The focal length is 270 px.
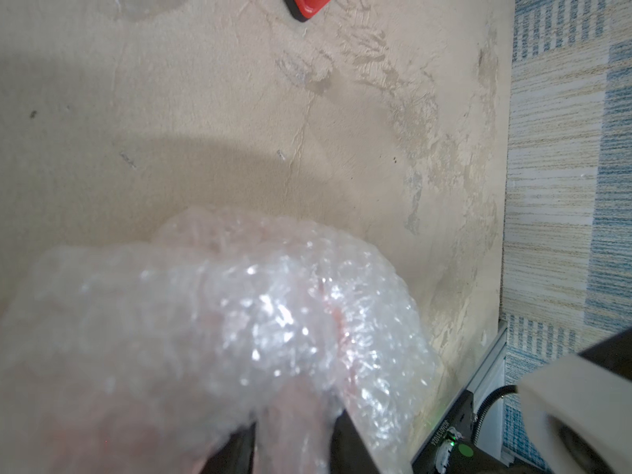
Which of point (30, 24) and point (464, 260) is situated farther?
point (464, 260)

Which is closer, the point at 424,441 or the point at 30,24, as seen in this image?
the point at 30,24

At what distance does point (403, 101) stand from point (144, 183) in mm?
208

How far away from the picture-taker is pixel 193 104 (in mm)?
112

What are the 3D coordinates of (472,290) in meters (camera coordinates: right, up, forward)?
(0.228, -0.074, 0.414)

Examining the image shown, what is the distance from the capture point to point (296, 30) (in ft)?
0.47

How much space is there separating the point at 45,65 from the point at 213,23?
66mm

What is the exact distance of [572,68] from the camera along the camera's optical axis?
43.3 centimetres

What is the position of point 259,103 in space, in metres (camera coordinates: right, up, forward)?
(-0.030, 0.065, 0.134)

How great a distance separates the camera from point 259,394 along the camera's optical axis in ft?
0.27

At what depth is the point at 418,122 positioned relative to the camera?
24.8cm

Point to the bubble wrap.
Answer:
(234, 327)

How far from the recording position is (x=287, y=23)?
139 mm

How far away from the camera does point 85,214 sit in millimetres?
91

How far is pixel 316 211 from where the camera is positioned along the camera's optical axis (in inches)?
6.79

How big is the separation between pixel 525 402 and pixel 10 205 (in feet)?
0.58

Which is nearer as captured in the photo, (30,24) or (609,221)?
(30,24)

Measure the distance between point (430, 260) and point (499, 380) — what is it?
1.397 feet
